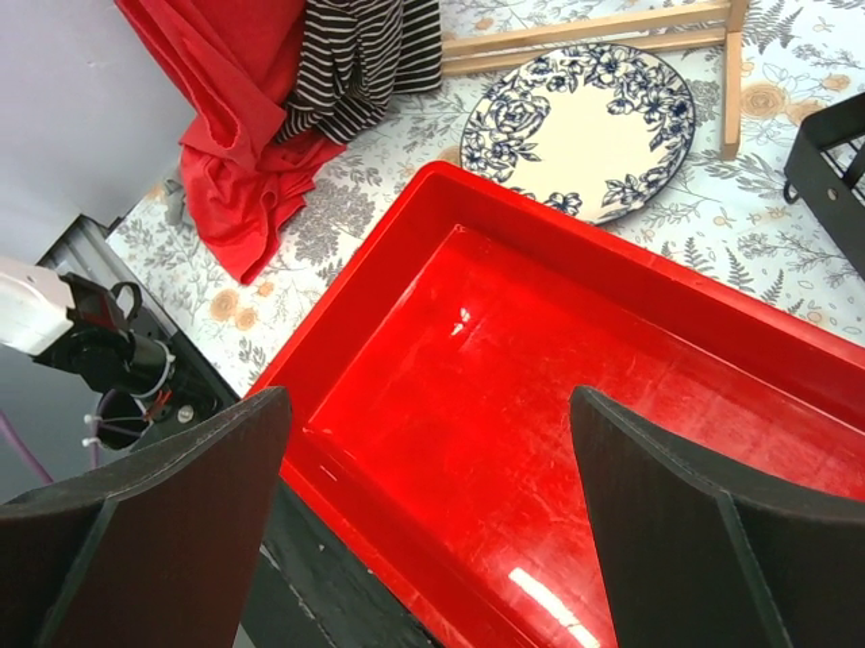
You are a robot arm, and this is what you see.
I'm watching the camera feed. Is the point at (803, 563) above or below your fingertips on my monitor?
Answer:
Below
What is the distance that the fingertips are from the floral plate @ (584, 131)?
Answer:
446 mm
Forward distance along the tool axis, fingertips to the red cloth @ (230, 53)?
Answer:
402 mm
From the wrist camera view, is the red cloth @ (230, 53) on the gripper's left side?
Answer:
Yes
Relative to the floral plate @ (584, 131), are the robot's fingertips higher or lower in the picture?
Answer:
Lower
